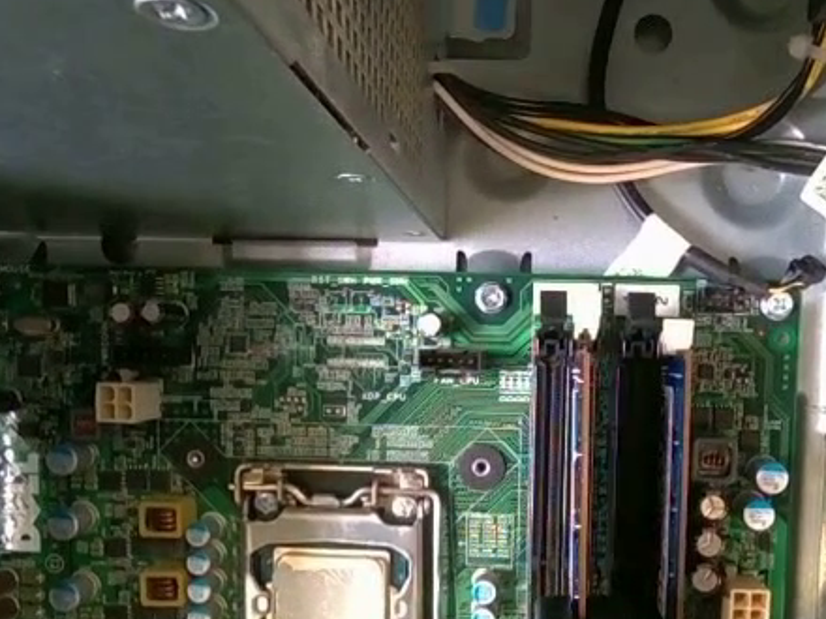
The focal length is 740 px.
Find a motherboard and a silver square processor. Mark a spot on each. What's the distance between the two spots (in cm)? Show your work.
Motherboard: at (224, 499), depth ≈ 19.3 cm
Silver square processor: at (327, 589), depth ≈ 19.0 cm
Gap in the image plane ≈ 3.6 cm
Depth gap = 19.3 − 19.0 = 0.3 cm
Straight-line distance = √(gap in the image plane² + depth gap²) = √(3.6² + 0.3²) = 3.6 cm
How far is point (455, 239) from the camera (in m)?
0.197
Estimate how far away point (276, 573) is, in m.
0.189
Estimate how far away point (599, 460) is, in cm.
17.4
